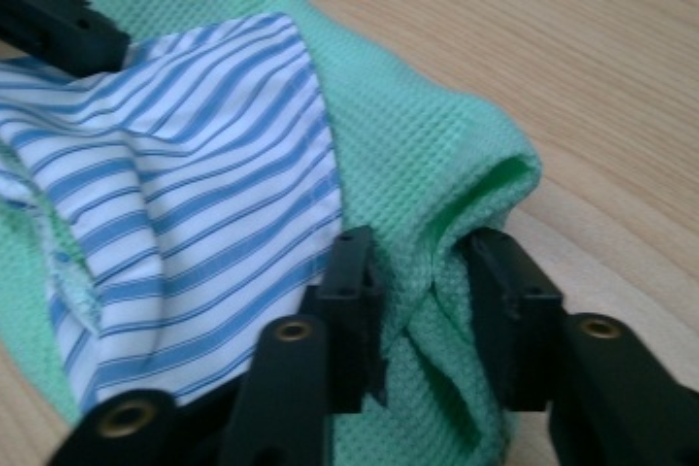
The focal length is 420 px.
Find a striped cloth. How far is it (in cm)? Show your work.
Position in the image: (167, 183)
Edge pixels: (40, 238), (339, 190)
Span in the image = √((339 - 40)² + (238 - 190)²) = 303 px
Physical span ≈ 6.4 cm
Depth = focal length · physical span / span in the image = 420 · 6.4 / 303 = 8.9 cm
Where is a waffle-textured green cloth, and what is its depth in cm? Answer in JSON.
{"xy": [400, 146], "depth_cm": 9.3}
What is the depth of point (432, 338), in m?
0.084
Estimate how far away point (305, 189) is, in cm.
9.7
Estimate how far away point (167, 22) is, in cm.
13.5
